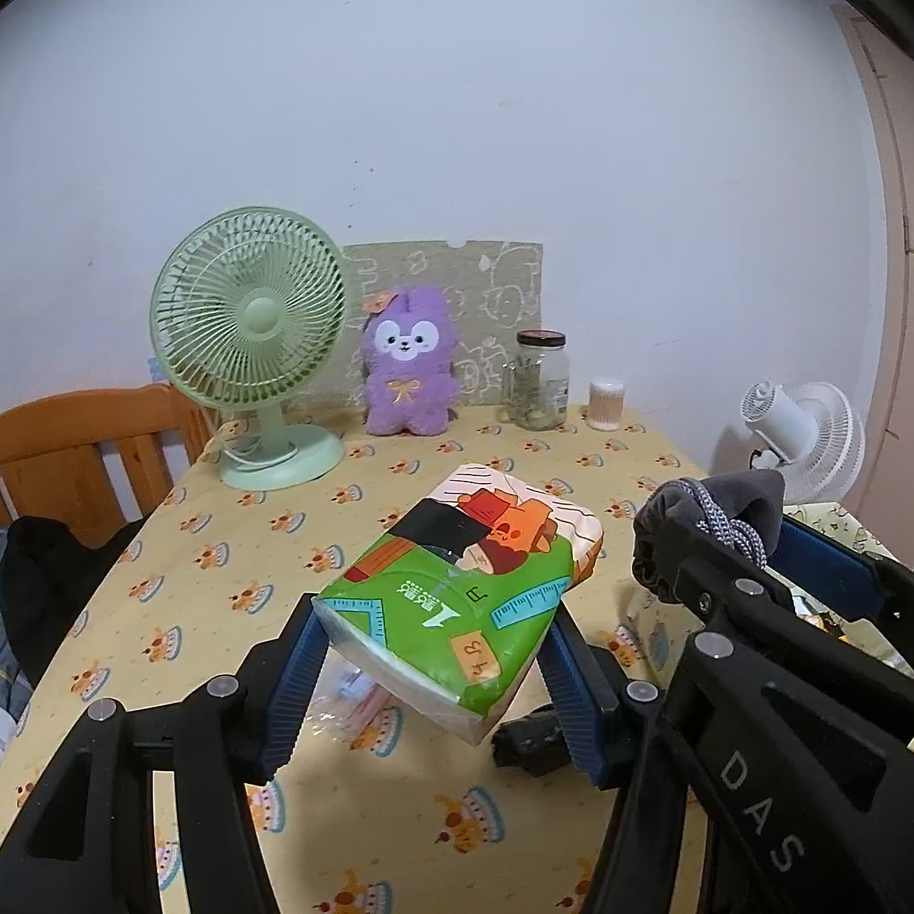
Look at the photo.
Operator: If you pull the mint green desk fan toward the centre of the photo, on which side of it are you, left or right?
Robot: right
Operator: If the soft green-and-orange plastic-wrapped tissue pack were set centered on the purple plush, would some of the purple plush still show around it when seen from above?
Robot: yes
Operator: Suppose you list the objects from nearest to farthest relative to the camera. Is the mint green desk fan listed earlier than the black lid?
Robot: yes
Operator: If you ran a tape measure from the lens to each object, which of the soft green-and-orange plastic-wrapped tissue pack or the black lid would give the smaller reading?
Robot: the soft green-and-orange plastic-wrapped tissue pack
Operator: Which way do you tap the purple plush, left or right in this view, to close the gap between it and the mint green desk fan?
Robot: left
Operator: First claim: the soft green-and-orange plastic-wrapped tissue pack is nearer the camera than the mint green desk fan. Second claim: the mint green desk fan is nearer the camera than the soft green-and-orange plastic-wrapped tissue pack. Which is true, the first claim or the second claim?
Robot: the first claim
